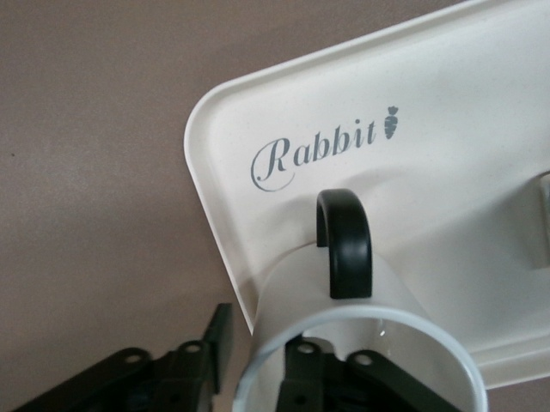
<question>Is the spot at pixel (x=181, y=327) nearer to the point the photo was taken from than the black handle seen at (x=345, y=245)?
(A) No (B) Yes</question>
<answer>A</answer>
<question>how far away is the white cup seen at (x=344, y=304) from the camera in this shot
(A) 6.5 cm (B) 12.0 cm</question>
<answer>B</answer>
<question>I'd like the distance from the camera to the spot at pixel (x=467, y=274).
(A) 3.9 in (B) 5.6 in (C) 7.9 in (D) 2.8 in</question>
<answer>C</answer>
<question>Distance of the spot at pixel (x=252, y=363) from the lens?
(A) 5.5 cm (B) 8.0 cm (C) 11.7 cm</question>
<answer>C</answer>
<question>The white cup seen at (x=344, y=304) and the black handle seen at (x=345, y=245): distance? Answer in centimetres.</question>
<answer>2.1 cm.</answer>
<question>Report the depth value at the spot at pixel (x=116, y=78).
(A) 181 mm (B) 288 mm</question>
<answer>A</answer>
